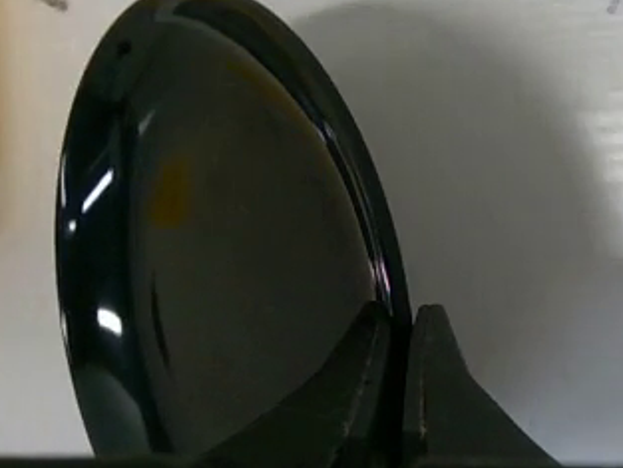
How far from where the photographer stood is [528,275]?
0.643 feet

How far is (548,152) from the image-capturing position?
0.19 metres

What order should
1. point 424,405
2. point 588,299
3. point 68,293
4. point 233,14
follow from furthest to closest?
point 68,293
point 588,299
point 233,14
point 424,405

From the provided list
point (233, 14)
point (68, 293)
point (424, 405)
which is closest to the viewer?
point (424, 405)

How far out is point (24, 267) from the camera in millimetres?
318

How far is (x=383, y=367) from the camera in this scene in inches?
4.33

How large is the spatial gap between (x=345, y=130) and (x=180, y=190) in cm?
6.9

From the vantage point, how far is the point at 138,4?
0.19m

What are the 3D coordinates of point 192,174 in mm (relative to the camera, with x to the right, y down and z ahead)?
(-28, -15, 197)

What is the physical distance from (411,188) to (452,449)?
0.14 m

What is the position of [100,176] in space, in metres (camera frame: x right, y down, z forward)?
(-0.054, -0.015, 0.213)

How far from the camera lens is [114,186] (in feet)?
0.70

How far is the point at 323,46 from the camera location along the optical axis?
0.23m

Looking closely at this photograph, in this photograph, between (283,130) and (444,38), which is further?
(444,38)

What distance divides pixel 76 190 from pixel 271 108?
74mm

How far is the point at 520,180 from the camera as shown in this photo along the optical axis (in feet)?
0.64

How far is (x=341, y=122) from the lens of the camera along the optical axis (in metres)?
0.14

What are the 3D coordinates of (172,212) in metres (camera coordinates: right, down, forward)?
(-0.034, -0.006, 0.205)

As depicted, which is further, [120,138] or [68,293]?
[68,293]

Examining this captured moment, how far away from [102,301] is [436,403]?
14.7 centimetres

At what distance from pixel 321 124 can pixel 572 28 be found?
0.254ft

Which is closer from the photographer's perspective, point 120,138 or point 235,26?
point 235,26

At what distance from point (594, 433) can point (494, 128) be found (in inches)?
3.22
